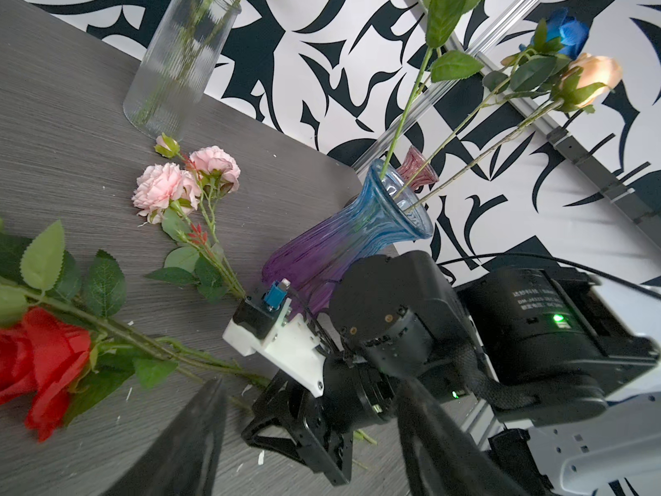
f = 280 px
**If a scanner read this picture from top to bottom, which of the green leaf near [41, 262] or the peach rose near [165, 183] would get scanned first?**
the peach rose

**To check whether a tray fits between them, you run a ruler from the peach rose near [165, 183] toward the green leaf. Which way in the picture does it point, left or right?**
left

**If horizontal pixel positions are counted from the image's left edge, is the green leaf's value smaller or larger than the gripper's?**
smaller

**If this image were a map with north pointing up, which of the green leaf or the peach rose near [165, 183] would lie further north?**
the peach rose

